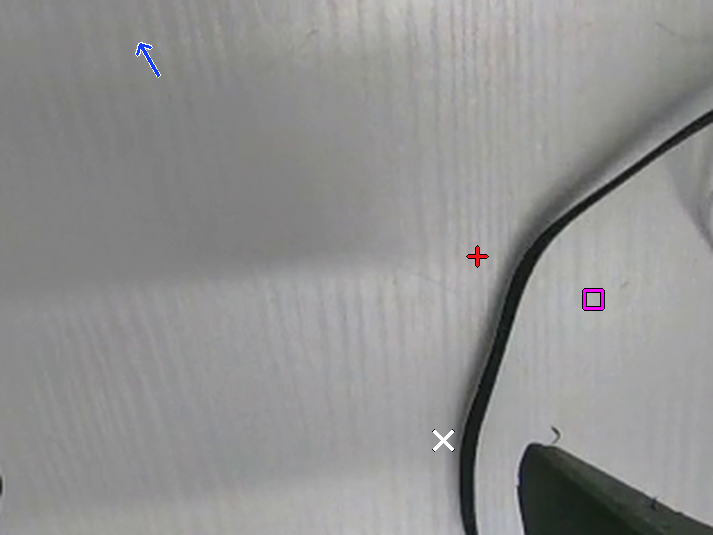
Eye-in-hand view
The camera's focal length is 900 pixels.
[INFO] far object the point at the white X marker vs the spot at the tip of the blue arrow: point at the white X marker
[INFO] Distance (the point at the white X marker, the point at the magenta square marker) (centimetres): 4.9
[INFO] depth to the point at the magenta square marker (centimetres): 21.4
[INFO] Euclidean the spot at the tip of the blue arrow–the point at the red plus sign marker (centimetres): 8.6
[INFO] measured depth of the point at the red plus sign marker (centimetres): 20.6
